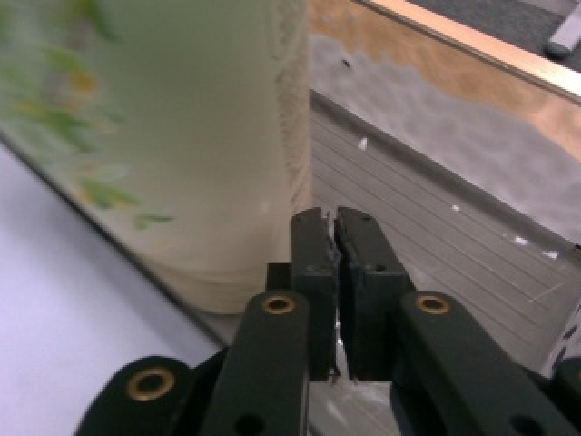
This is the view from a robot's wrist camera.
I need to know: is the point at <35, 326> nearer the camera than the point at <503, 66> is? Return a boolean.
=> False
how far away is the point at <523, 188> from the point at <503, 66>
[cm]
=> ~6.6 cm
Calculate the distance from the point at <39, 258> to the point at <35, 326>. [cm]
=> ~3.7 cm
If you measured straight from the point at <69, 340> to the point at <411, 209> with a ruler, what would you get, in cm?
=> ~18.5 cm
What's the distance from my viewpoint to the point at <69, 340>, in cm?
=> ~19.2 cm
I'd like the distance from the camera to the point at <39, 258>. [cm]
=> ~21.4 cm
